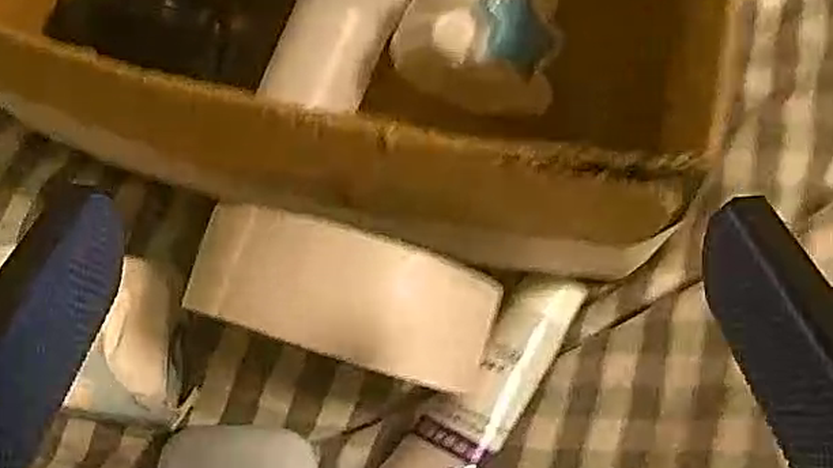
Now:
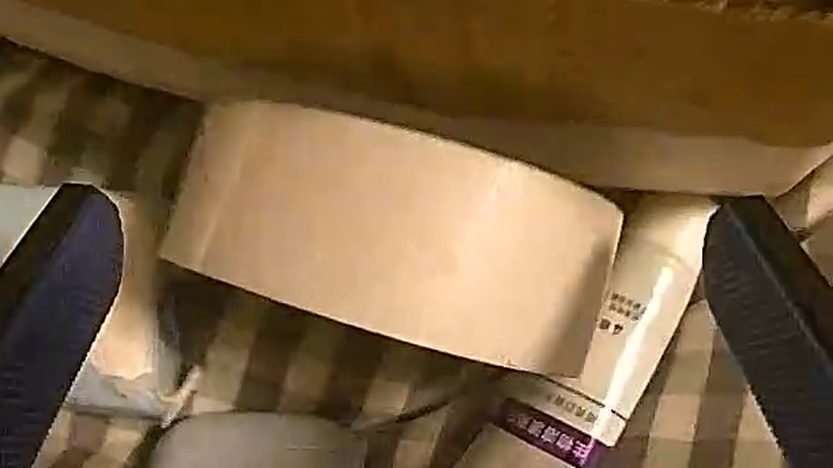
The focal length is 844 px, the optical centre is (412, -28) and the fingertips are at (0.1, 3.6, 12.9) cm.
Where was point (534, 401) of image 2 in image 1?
[439, 417]
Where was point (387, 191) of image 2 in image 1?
[338, 271]
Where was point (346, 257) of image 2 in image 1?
[311, 315]
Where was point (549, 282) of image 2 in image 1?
[450, 334]
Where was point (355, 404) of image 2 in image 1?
[311, 420]
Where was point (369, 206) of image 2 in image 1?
[326, 281]
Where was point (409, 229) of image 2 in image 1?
[353, 297]
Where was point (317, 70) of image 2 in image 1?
[287, 184]
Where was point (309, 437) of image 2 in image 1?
[278, 445]
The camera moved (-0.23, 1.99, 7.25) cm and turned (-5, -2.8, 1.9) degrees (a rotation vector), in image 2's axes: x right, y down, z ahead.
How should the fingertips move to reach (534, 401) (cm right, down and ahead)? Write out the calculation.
Match in image 1: (439, 417)
Lens distortion: too large to triangulate
Estimated depth ≈ 16.0 cm
Right of the camera ≈ 2.6 cm
Down from the camera ≈ 9.0 cm
Offset = (right, down, depth) - fingertips = (2.6, 9.0, 16.0) - (0.1, 3.6, 12.9) = (2.5, 5.4, 3.1) cm
Between the fingers? no
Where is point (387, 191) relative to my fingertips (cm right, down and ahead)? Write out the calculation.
Match in image 1: (338, 271)
Lens distortion: small
Corrected for the turn = (338, 271) rotated by (5, 2.8, -1.9) degrees = (389, 191)
Disparity in x = 389 - 387 = 2 px, too small to triangulate
Estimated depth ≈ 12.6 cm
Right of the camera = (x - centre x) * depth / focal length = (387 - 412) * 12.6 / 844 = -0.4 cm
Down from the camera = (y - centre y) * depth / focal length = (191 - (-28)) * 12.6 / 844 = 3.3 cm
Offset = (right, down, depth) - fingertips = (-0.4, 3.3, 12.6) - (0.1, 3.6, 12.9) = (-0.5, -0.3, -0.3) cm
Between the fingers? yes
